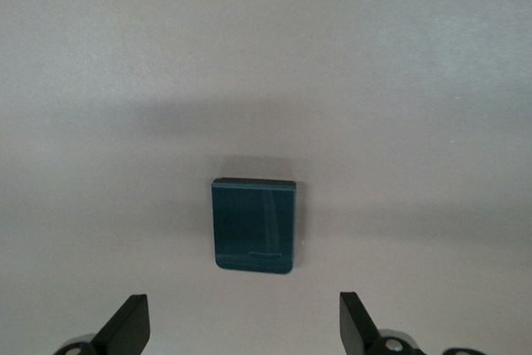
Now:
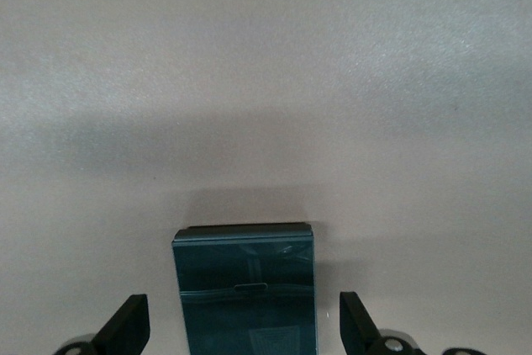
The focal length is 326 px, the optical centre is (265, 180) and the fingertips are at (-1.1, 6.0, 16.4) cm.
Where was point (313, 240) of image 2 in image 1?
[295, 192]
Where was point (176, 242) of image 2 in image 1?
[214, 185]
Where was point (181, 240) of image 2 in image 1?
[217, 183]
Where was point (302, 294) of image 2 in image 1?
[286, 224]
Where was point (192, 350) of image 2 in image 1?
[216, 254]
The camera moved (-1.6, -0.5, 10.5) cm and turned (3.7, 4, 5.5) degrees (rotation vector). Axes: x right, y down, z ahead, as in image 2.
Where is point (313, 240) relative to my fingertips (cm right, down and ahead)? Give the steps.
Same point in image 1: (295, 192)
Lens distortion: small
With the camera's turn undone = (295, 192) rotated by (-3.7, -4, -5.5) degrees = (274, 211)
Parallax in x = 274 - 313 = -39 px
Pixels from centre = 274 - 265 = 9 px
Depth = (focal length * move right - pixels from centre * move ahead) / parallax = (326 * (-1.6) - 9 * 10.5) / (-39) = (-521.6 - 94.5) / (-39) = -616.1 / (-39) = 15.8 cm
Right of the camera = (x - centre x) * depth / focal length = (313 - 265) * 15.8 / 326 = 2.3 cm
Down from the camera = (y - centre y) * depth / focal length = (240 - 180) * 15.8 / 326 = 2.9 cm
From the fingertips = (right, down, depth) - fingertips = (2.3, 2.9, 15.8) - (-1.1, 6.0, 16.4) = (3.4, -3.1, -0.6) cm
Would closing now pinch that exact spot? no
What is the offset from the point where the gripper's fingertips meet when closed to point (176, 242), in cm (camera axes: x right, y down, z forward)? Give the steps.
Same point in image 1: (214, 185)
Lens distortion: small
With the camera's turn undone = (214, 185) rotated by (-3.7, -4, -5.5) degrees = (192, 212)
Parallax in y = 212 - 242 = -30 px
Pixels from centre = 212 - 180 = 32 px
Depth = (focal length * move down - pixels from centre * move ahead) / parallax = (326 * (-0.5) - 32 * 10.5) / (-30) = (-163 - 336) / (-30) = -499 / (-30) = 16.6 cm
Right of the camera = (x - centre x) * depth / focal length = (176 - 265) * 16.6 / 326 = -4.5 cm
Down from the camera = (y - centre y) * depth / focal length = (242 - 180) * 16.6 / 326 = 3.2 cm
From the fingertips = (right, down, depth) - fingertips = (-4.5, 3.2, 16.6) - (-1.1, 6.0, 16.4) = (-3.4, -2.8, 0.2) cm
Would closing now pinch that exact spot? no
